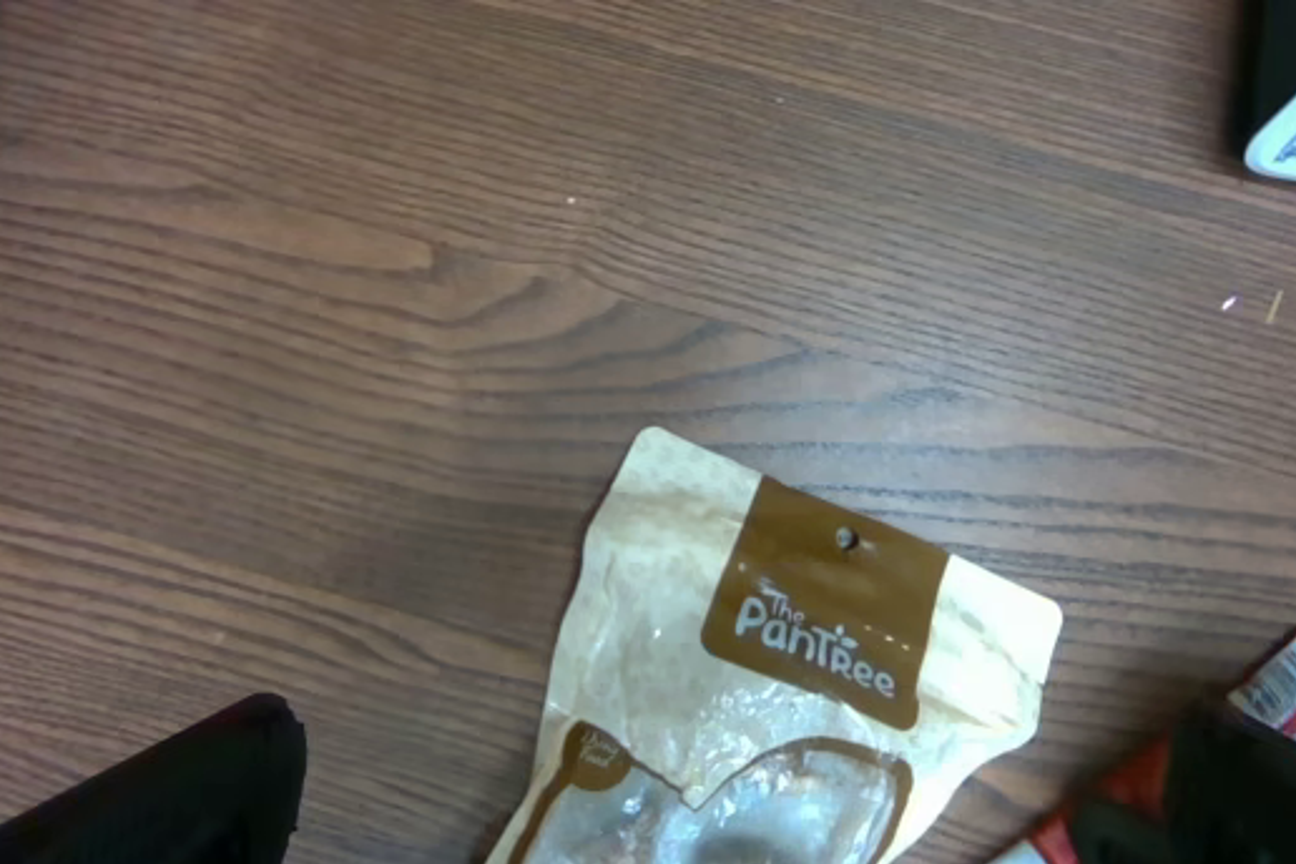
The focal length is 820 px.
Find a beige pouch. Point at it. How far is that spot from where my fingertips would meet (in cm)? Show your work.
Where the fingertips would meet: at (715, 743), depth ≈ 9.5 cm
Beige pouch: at (802, 664), depth ≈ 24.7 cm
Ahead = object depth - fingertip depth = 24.7 - 9.5 = 15.2 cm
Right of the fingertips ≈ 2.5 cm
Down from the fingertips ≈ 3.0 cm
Total distance = √(ahead² + right² + down²) = √(15.2² + 2.5² + 3.0²) = 15.7 cm
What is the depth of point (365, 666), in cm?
27.3
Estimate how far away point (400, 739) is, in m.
0.271
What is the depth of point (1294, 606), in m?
0.284
